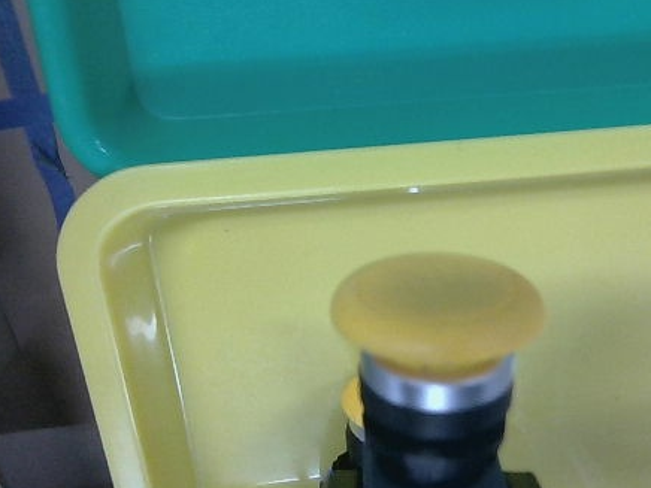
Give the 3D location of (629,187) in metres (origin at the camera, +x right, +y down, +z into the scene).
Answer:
(0.117, -0.022, 0.261)

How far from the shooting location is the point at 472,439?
0.437ft

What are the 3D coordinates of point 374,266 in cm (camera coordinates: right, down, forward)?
(1.1, 0.5, 15.9)

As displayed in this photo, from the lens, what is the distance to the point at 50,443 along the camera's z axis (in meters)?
0.300

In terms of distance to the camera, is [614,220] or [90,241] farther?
[614,220]

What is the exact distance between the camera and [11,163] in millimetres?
258

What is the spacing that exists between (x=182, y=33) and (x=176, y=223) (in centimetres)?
6.7

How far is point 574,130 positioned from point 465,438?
0.465 feet

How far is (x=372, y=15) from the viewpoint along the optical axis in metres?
0.239

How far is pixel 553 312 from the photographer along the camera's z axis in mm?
280

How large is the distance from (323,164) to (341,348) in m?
0.089

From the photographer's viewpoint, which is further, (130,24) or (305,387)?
(305,387)

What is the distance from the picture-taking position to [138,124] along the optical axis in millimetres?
245

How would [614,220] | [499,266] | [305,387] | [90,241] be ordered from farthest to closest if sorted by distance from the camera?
[305,387] > [614,220] > [90,241] > [499,266]

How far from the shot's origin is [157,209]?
237 millimetres

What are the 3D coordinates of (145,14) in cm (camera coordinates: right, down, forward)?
(-5.9, -7.6, 23.8)

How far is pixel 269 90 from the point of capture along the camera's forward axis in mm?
247

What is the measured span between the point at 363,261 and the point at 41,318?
128 mm

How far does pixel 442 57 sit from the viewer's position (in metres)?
0.244

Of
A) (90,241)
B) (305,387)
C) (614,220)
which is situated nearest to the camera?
(90,241)

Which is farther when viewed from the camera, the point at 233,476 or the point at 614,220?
the point at 233,476

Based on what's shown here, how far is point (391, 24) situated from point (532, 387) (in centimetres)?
16.1

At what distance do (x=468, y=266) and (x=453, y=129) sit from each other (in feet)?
0.316
